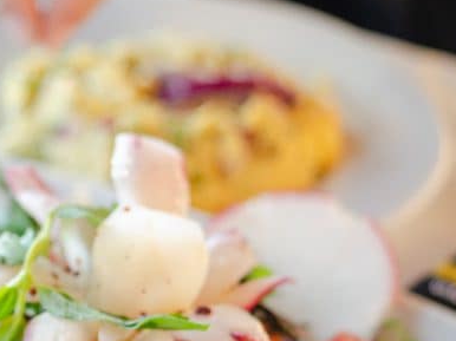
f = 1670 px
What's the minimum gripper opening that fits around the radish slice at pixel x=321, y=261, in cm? 5.1 cm.
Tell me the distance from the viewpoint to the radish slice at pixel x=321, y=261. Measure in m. 0.487 m.
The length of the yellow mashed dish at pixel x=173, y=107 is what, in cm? 13.1 cm.
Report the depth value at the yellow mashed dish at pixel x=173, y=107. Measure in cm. 64.1 cm.
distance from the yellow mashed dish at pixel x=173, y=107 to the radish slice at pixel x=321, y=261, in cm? 16.7 cm.
